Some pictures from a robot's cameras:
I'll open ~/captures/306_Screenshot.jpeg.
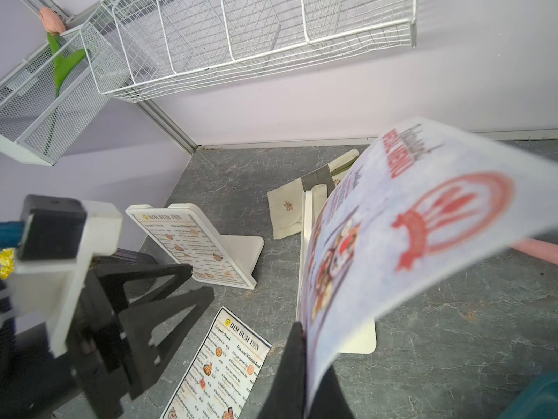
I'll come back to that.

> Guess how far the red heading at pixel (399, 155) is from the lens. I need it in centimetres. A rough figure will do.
9 centimeters
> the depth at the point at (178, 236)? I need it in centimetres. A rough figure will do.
43 centimeters
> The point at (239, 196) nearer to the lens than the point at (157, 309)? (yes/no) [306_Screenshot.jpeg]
no
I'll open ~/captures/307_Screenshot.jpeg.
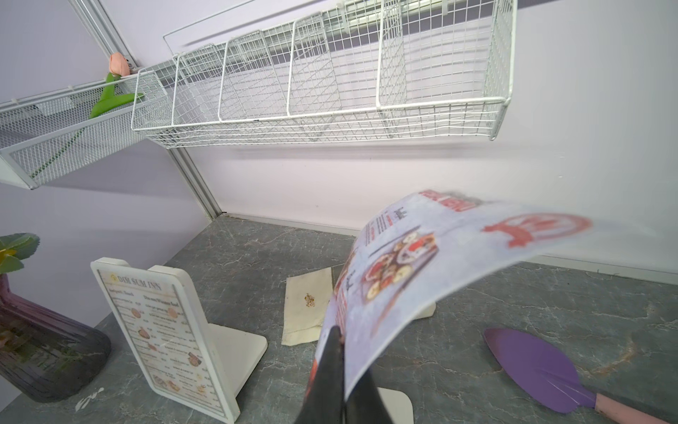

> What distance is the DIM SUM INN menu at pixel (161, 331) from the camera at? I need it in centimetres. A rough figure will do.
29 centimeters
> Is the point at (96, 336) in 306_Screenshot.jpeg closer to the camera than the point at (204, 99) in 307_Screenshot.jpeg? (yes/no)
yes
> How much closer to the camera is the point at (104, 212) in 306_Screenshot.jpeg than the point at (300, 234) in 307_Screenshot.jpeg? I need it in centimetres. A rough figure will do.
42 centimeters
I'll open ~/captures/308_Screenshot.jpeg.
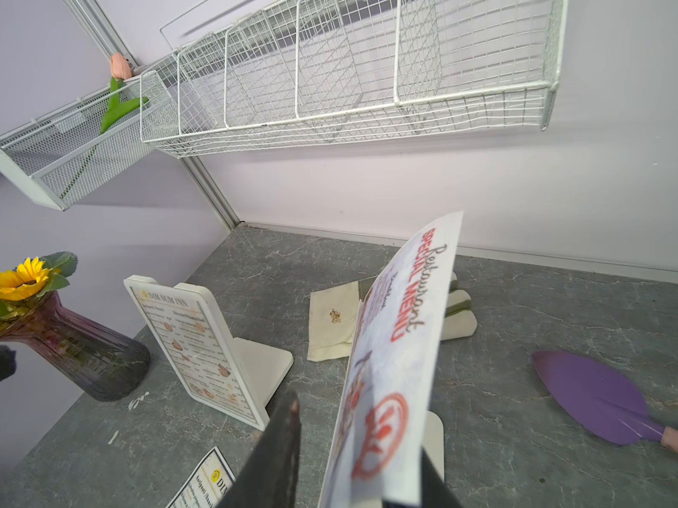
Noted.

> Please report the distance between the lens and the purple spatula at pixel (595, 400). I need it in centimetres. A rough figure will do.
30 centimeters
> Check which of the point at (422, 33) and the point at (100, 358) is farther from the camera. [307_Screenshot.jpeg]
the point at (100, 358)
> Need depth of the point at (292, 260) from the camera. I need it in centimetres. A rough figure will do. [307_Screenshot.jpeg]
53 centimeters
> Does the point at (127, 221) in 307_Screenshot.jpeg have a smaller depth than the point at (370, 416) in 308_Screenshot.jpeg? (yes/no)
no
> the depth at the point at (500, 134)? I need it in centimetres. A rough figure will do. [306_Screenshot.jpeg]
40 centimeters
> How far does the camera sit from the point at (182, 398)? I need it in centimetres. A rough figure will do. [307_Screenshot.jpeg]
34 centimeters
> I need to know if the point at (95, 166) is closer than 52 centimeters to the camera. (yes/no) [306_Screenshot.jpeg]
no
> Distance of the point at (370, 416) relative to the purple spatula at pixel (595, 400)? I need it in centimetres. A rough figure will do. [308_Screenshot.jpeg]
35 centimeters
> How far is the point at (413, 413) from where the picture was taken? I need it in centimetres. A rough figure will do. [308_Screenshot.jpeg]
7 centimeters
